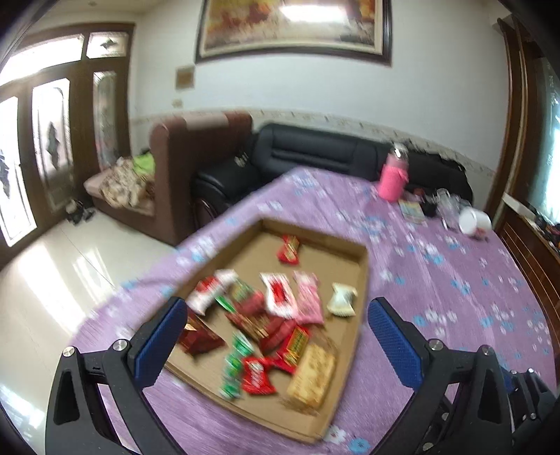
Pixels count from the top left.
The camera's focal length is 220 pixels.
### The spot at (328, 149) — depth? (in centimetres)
147.8

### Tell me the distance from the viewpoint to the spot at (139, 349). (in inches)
2.4

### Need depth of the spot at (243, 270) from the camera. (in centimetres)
32.5

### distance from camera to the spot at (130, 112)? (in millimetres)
2219

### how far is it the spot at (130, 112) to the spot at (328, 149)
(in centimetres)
287.8

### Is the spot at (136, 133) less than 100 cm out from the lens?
no

